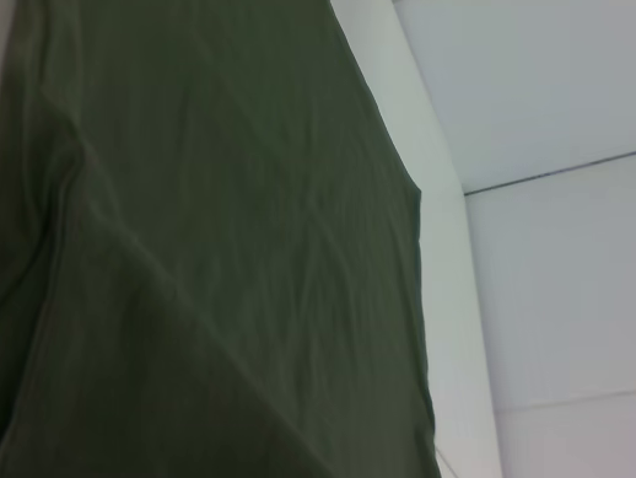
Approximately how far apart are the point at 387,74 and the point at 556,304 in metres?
0.456

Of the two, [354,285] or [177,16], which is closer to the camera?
[177,16]

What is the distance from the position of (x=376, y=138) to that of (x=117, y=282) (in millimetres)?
465

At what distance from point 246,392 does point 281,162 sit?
16.1 centimetres

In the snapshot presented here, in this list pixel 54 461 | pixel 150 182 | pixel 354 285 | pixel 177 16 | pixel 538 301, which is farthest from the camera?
pixel 538 301

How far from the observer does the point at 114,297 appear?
0.825ft

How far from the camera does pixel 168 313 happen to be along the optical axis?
0.922 feet

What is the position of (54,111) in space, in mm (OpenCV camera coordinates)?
(-87, -42, 249)

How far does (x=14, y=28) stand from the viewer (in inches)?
9.62

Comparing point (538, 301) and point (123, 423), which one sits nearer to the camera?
point (123, 423)

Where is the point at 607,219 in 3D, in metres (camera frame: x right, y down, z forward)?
(0.429, -0.029, 1.113)

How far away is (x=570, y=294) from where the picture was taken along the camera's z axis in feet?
3.520

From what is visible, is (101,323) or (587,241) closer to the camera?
(101,323)

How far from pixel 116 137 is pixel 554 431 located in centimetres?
84.3

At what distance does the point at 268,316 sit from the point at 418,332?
315 mm

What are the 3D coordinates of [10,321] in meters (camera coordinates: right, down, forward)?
(-0.083, 0.022, 0.204)

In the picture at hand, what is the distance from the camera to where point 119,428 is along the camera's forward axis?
0.238 metres

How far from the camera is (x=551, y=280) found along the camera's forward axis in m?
1.097

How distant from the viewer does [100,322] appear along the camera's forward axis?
0.789ft

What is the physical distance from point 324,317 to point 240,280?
4.35 inches

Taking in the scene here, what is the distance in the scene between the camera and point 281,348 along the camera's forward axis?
383 millimetres

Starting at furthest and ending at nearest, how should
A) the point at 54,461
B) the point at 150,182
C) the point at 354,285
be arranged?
the point at 354,285 → the point at 150,182 → the point at 54,461

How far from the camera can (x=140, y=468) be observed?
0.245 m
